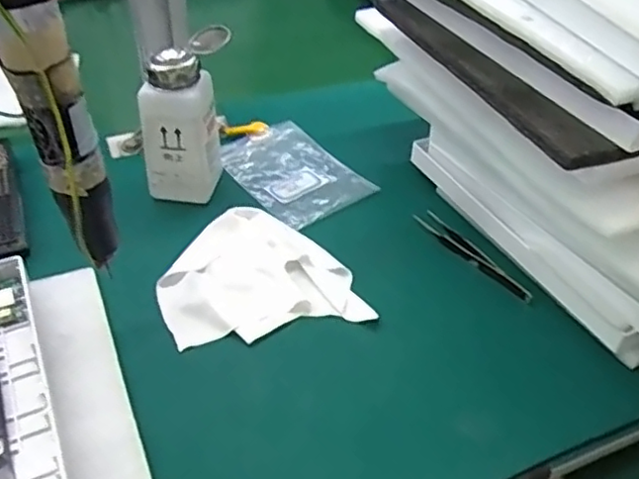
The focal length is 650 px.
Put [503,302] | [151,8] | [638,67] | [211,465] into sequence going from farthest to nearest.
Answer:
[151,8], [503,302], [211,465], [638,67]

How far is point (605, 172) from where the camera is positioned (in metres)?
0.394

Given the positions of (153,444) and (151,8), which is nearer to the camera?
(153,444)

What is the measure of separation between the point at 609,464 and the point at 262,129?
405 millimetres

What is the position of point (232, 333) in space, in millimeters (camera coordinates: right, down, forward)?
(-60, 64, 448)

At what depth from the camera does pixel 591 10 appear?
0.377 meters

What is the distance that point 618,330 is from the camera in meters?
0.430

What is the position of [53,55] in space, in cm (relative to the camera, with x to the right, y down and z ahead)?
(-13.3, -9.2, 32.6)

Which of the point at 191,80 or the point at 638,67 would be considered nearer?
the point at 638,67

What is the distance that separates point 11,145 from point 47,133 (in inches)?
10.93

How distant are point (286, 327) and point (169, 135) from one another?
176 mm

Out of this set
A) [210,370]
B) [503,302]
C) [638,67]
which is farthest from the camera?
[503,302]

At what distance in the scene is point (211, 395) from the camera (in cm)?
41.7

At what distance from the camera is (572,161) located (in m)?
0.367

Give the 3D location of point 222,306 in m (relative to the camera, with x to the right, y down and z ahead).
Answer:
(-0.070, 0.048, 0.465)

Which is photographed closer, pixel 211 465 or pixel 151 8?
pixel 211 465

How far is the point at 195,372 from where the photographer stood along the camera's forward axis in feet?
1.405

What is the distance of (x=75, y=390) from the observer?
1.327 ft

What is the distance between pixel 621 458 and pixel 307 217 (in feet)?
0.955

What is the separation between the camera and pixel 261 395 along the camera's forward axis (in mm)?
421

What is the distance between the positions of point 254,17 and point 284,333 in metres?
0.635

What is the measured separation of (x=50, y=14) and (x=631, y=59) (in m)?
0.298

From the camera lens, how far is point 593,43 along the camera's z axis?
369mm
